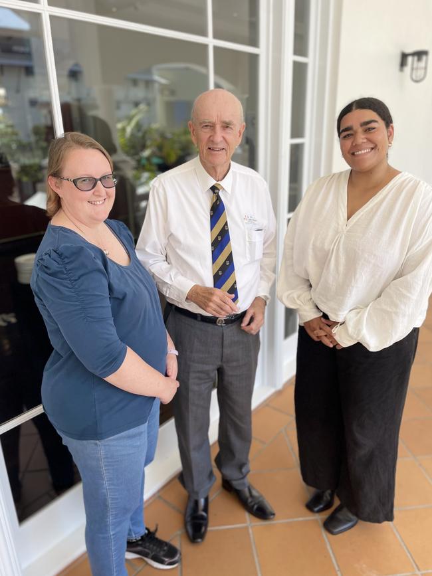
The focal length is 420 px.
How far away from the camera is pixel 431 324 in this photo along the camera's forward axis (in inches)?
166

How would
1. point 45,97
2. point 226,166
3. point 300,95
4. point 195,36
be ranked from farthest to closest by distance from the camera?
1. point 45,97
2. point 300,95
3. point 195,36
4. point 226,166

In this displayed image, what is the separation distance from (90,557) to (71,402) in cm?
63

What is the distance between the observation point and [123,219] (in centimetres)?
284

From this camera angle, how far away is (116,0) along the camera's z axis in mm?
2648

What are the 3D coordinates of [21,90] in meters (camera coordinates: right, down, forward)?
(-2.38, -2.42, 5.12)

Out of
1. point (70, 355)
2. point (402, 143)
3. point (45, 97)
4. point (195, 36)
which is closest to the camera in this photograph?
point (70, 355)

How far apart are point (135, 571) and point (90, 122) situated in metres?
3.65

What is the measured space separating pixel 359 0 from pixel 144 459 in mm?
2875

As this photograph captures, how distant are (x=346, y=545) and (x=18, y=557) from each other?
1.37 metres

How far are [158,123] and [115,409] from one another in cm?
641

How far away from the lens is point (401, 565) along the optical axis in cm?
177

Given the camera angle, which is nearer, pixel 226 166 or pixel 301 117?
pixel 226 166

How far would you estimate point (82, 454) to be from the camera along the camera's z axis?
1.28 meters

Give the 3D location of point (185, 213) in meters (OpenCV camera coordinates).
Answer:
(-0.12, -0.30, 1.67)

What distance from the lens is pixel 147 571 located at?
1.78 metres

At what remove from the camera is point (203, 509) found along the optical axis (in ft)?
6.51

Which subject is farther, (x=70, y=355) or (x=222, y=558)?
(x=222, y=558)

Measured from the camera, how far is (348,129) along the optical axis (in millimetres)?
1490

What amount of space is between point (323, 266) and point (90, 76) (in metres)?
4.93

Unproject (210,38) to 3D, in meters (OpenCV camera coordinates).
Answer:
(-0.03, -1.27, 2.13)

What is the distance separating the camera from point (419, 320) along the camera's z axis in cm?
153
